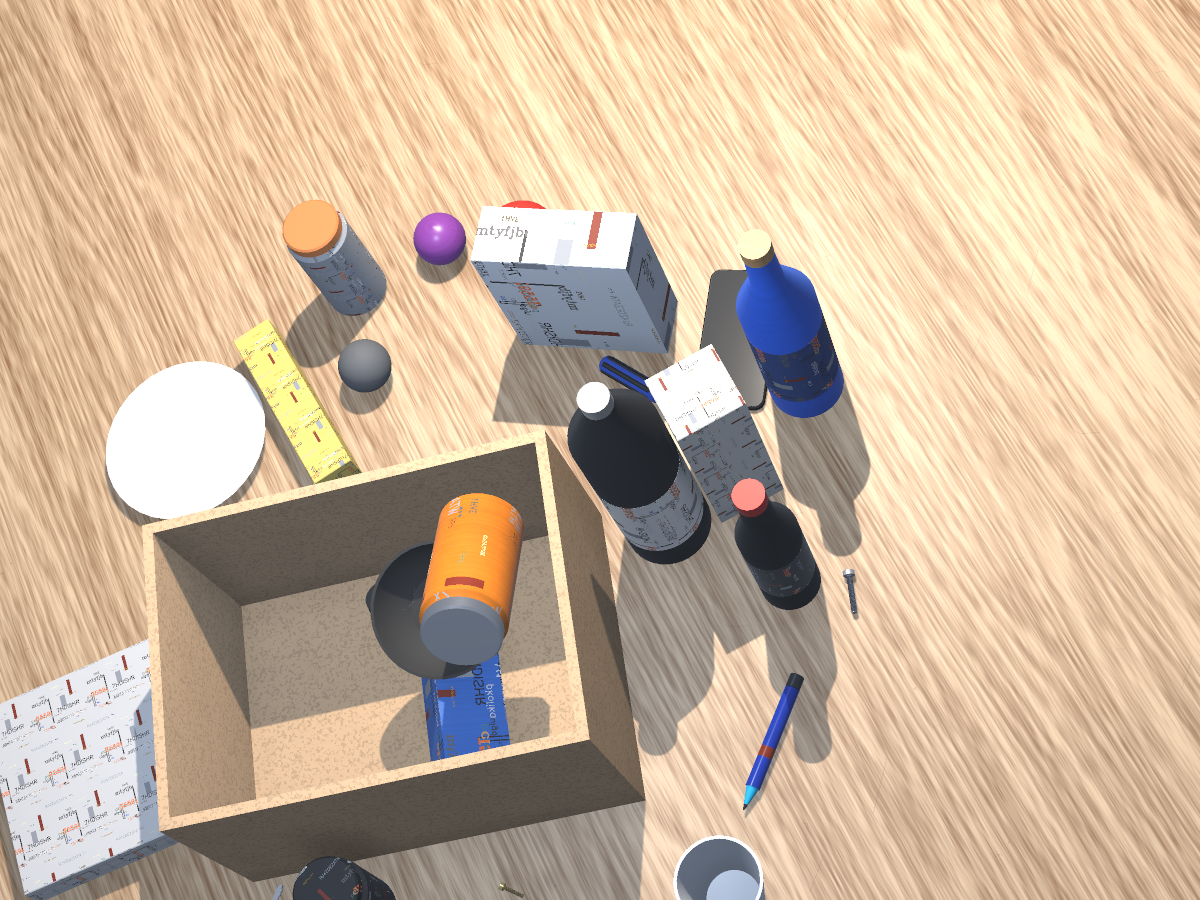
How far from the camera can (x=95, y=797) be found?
2163 mm

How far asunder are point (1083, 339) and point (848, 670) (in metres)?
0.406

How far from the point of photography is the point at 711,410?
77.46 inches

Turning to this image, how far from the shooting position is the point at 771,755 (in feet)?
6.687

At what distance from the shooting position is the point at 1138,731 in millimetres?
1975

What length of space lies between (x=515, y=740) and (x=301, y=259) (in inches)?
21.46

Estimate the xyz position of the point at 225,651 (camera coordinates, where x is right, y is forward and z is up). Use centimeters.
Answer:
(-37.5, 216.8, -20.2)

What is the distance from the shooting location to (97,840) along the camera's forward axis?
214.4cm

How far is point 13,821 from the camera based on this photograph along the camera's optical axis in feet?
7.135

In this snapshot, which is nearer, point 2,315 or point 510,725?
point 510,725

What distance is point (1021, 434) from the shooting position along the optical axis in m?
2.113

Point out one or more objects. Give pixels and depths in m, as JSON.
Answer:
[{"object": "ball", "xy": [364, 365], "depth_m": 2.262}]

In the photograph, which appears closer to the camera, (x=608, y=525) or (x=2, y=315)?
(x=608, y=525)

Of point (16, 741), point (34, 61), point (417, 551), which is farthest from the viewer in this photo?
point (34, 61)

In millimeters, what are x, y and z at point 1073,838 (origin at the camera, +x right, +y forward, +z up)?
(427, 1952, -351)

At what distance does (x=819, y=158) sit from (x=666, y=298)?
0.235 meters

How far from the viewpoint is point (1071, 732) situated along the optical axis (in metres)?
1.989

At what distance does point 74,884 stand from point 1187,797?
1082 mm
